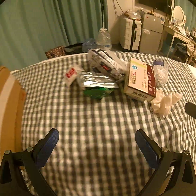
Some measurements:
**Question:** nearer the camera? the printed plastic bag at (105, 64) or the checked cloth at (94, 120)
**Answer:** the checked cloth

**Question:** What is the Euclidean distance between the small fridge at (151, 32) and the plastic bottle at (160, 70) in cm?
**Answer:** 135.3 cm

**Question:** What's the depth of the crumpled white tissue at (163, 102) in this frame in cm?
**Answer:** 18.1 cm

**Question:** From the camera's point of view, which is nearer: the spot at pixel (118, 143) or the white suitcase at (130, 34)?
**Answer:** the spot at pixel (118, 143)

